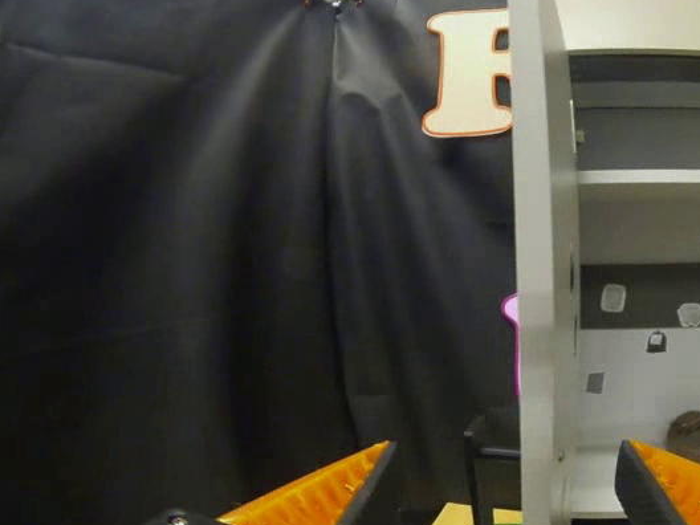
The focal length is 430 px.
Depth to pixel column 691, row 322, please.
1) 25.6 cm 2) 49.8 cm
2)
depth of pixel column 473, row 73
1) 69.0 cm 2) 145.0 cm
1)
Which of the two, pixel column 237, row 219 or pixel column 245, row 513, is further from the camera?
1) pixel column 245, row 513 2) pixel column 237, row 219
2)
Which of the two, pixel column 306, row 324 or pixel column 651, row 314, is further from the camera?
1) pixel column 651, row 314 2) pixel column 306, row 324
2)
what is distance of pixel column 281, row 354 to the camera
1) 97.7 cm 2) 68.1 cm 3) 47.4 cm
2)
